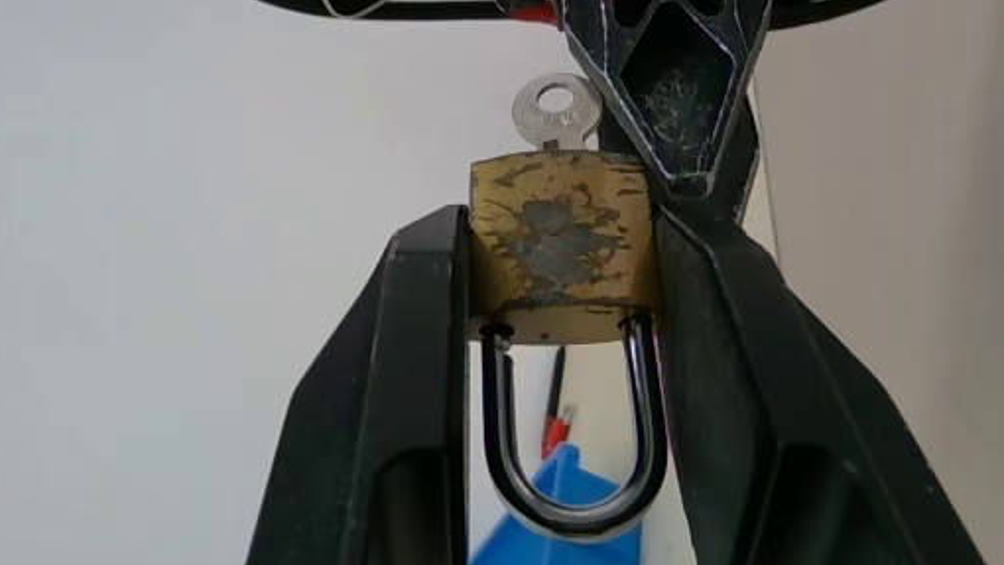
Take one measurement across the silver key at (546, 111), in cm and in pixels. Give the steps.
Actual size ≈ 1.2 cm
Edge pixels: (512, 111), (601, 111)
Size in pixels = 601 - 512 = 89 px
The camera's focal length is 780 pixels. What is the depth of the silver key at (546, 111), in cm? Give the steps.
Depth = focal length · actual size / size in pixels = 780 · 1.2 / 89 = 10.5 cm
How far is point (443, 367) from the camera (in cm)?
6.7
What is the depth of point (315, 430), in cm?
6.3
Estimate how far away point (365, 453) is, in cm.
6.0
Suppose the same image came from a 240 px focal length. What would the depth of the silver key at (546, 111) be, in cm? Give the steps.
Depth = focal length · actual size / size in pixels = 240 · 1.2 / 89 = 3.2 cm
